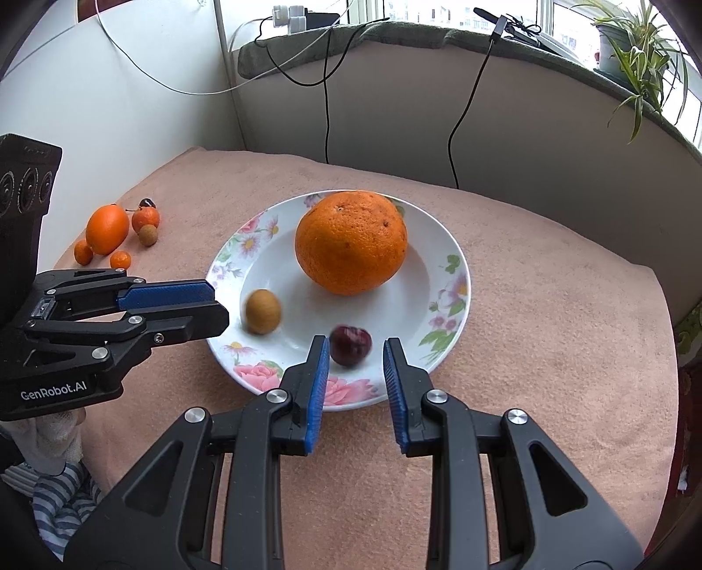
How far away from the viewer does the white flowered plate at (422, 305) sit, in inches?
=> 6.6 in.
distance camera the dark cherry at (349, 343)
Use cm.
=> It's 14.1 cm away.
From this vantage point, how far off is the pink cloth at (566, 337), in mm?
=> Looks like 154 mm.
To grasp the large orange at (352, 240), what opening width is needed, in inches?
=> My estimate is 2.8 in.
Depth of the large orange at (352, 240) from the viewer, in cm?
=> Looks like 15.1 cm.
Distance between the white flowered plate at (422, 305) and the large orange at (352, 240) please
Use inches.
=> 2.4 in
